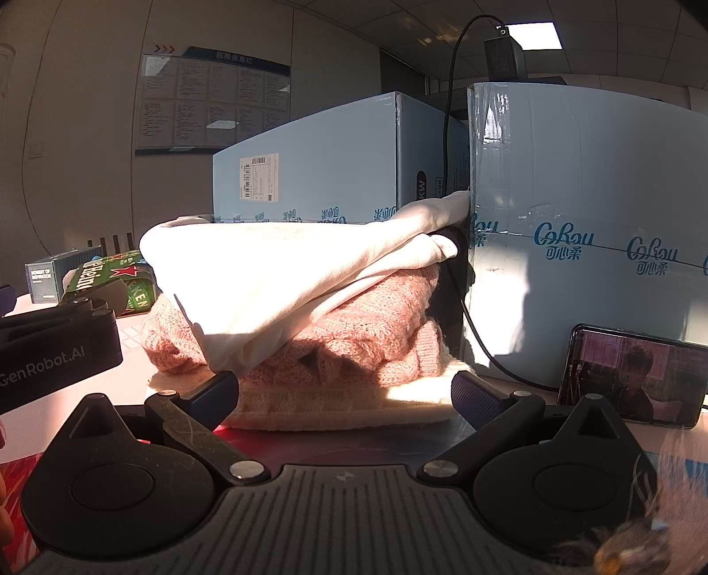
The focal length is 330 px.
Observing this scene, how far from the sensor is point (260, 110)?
219.4 centimetres

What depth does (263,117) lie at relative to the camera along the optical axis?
2226 millimetres

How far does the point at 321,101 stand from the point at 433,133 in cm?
272.7

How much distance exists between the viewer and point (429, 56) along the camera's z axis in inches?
115.50

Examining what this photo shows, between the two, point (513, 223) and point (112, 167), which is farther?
point (112, 167)

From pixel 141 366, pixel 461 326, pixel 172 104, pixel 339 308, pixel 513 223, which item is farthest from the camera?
pixel 172 104

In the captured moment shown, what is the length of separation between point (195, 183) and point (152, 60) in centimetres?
100.4

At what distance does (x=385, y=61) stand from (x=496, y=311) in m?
3.717

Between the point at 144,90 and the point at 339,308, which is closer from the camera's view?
the point at 339,308

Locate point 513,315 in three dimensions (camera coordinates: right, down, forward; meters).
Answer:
(0.134, 0.017, 0.235)

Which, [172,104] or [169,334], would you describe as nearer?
[169,334]

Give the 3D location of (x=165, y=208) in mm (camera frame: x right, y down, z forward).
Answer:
(-1208, -577, 1959)

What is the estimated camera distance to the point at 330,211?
338 mm

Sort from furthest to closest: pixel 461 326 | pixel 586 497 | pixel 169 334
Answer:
pixel 461 326 → pixel 169 334 → pixel 586 497

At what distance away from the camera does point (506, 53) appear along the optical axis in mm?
243

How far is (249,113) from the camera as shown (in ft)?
7.038

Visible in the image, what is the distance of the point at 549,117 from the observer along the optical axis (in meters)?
0.182

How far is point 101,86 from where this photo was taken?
4.549ft

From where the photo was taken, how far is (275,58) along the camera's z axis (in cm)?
212.1

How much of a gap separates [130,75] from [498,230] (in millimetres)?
2447

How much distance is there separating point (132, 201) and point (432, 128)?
2.155 metres

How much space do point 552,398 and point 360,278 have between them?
7.77 inches

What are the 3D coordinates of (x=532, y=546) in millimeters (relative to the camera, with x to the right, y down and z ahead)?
(28, 38, 32)
